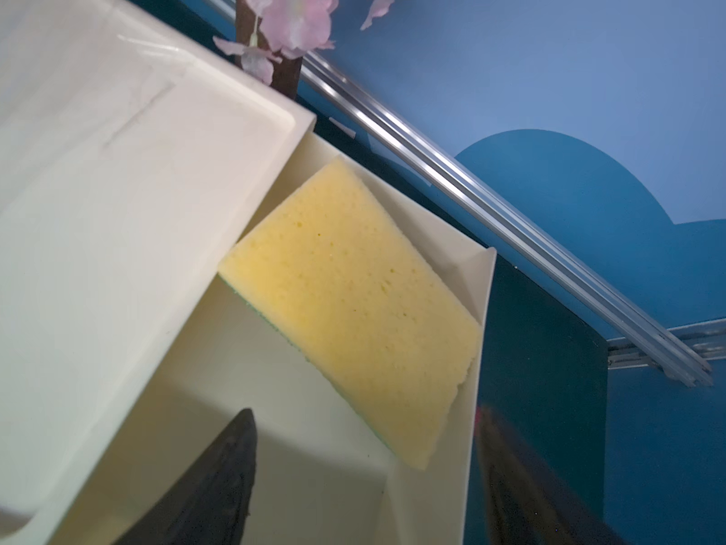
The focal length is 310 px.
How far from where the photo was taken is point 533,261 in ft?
1.51

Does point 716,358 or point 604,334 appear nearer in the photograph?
point 716,358

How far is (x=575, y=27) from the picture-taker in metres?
0.29

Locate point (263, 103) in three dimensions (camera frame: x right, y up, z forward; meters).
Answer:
(-0.054, 0.085, 0.160)

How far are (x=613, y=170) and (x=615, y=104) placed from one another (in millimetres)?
75

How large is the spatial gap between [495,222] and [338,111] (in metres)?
0.28

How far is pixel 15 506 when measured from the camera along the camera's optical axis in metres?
0.09

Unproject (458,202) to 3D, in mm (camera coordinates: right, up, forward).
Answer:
(143, 99, 452)

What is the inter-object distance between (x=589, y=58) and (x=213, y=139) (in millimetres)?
365

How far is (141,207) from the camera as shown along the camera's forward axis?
12.0 cm

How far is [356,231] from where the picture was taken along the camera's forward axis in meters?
0.16

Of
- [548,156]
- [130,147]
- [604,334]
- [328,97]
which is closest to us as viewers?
[130,147]

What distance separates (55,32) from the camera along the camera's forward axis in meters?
0.13

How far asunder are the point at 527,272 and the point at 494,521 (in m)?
0.49

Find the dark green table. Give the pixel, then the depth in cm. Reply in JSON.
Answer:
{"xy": [536, 330], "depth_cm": 48.5}

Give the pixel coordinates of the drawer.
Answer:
(475, 283)

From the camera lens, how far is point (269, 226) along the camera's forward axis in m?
0.14

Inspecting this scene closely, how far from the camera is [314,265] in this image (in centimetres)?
14.5

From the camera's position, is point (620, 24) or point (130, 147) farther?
point (620, 24)
